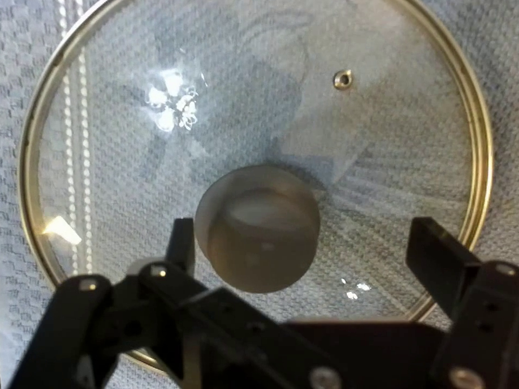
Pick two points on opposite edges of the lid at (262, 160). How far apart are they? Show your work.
Actual size ≈ 26.3 cm
Edge pixels: (21, 160), (491, 160)
Size in pixels = 491 - 21 = 470 px
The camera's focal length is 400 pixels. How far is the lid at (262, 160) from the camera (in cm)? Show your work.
Depth = focal length * actual size / size in pixels = 400 * 26.3 / 470 = 22.4 cm
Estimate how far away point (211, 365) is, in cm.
10.1
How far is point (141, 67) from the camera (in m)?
0.206
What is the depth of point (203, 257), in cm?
24.2
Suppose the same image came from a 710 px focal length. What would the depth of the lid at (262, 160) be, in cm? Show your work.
Depth = focal length * actual size / size in pixels = 710 * 26.3 / 470 = 39.7 cm
